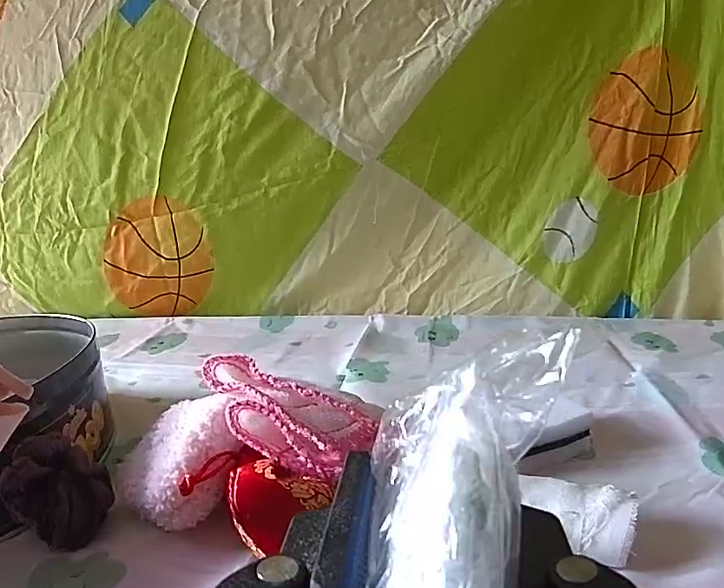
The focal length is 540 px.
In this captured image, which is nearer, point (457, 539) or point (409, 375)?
point (457, 539)

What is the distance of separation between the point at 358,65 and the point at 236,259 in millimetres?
244

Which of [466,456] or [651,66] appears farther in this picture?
[651,66]

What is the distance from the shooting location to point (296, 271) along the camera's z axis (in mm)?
583

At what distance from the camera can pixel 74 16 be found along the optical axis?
1.690 feet

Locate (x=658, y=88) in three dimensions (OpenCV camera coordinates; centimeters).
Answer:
(30.4, -22.4, 47.0)

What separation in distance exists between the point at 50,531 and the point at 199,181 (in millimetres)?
414

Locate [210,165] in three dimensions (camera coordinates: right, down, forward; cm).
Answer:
(-16.2, -13.7, 54.1)

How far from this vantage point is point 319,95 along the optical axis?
51.2 centimetres

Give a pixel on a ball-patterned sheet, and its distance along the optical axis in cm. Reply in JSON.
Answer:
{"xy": [328, 80], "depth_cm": 50.7}

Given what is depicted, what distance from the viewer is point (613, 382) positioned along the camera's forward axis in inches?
14.67

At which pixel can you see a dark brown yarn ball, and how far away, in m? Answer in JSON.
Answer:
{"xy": [59, 496], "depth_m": 0.208}

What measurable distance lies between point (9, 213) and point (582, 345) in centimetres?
69.8

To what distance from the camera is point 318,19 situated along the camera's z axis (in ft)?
1.613

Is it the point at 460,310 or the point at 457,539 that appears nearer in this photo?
the point at 457,539

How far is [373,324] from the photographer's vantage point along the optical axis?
551 millimetres

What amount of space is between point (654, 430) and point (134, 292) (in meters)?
0.558

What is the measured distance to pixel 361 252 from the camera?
570 millimetres

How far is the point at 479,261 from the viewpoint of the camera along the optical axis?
21.88 inches
